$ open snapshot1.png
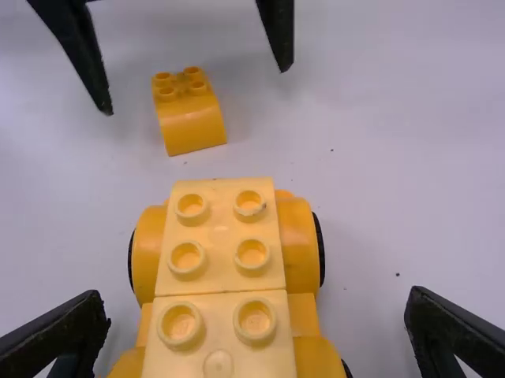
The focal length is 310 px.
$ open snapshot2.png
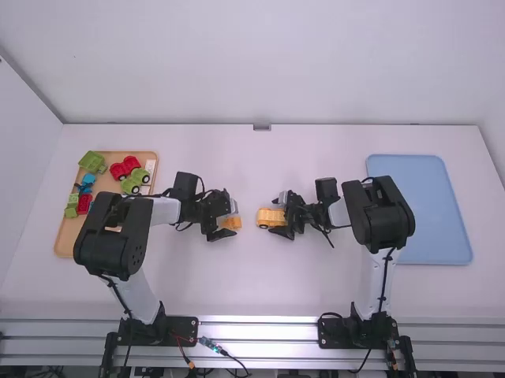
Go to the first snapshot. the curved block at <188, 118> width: 1.2 in
